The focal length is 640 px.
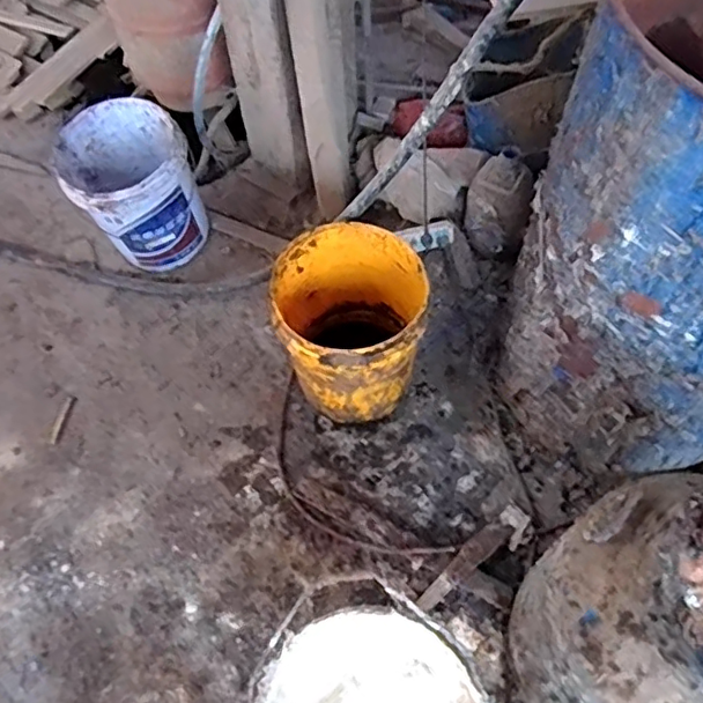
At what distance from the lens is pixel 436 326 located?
5.157 ft

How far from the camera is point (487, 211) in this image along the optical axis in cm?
146.7

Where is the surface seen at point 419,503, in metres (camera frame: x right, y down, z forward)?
(0.141, 0.318, 1.346)

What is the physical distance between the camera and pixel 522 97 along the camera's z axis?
1523 mm

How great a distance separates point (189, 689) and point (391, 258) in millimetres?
904

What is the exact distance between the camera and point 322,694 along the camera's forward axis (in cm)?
88.1

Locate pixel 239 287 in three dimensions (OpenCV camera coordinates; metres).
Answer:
(-0.268, -0.154, 1.546)

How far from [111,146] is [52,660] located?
1.131m

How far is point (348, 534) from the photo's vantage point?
4.265ft

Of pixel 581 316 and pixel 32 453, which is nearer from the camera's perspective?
pixel 581 316

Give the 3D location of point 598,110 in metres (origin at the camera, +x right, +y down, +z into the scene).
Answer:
(0.319, -0.311, 0.831)

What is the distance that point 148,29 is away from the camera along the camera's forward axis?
1458mm

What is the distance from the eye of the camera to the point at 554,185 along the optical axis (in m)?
1.018

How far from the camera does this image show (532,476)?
134.8 centimetres

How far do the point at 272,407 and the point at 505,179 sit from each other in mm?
735

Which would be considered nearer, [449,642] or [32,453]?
[449,642]

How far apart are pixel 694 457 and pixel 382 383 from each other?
62.5 cm

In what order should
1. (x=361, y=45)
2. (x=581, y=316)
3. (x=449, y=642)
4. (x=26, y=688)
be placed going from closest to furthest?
1. (x=449, y=642)
2. (x=581, y=316)
3. (x=26, y=688)
4. (x=361, y=45)

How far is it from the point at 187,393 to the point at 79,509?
13.18 inches

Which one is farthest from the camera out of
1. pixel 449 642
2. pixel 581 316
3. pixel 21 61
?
pixel 21 61

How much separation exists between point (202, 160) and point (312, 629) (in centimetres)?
127.3

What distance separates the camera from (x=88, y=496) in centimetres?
137.3

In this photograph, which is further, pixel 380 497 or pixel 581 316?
pixel 380 497
